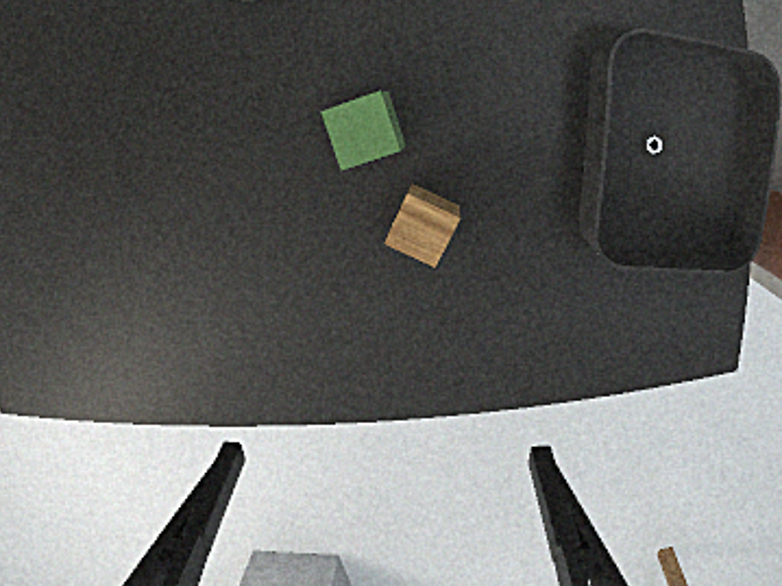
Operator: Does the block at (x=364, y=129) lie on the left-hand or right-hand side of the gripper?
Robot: Left
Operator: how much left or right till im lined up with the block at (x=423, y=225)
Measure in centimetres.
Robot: Right: 1.3 centimetres
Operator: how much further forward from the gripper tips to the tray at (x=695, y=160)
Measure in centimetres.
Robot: 27.8 centimetres
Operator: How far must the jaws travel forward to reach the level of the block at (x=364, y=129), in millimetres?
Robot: 253 millimetres
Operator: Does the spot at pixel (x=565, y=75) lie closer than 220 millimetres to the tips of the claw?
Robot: No
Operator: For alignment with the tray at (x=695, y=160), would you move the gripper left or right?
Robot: Right
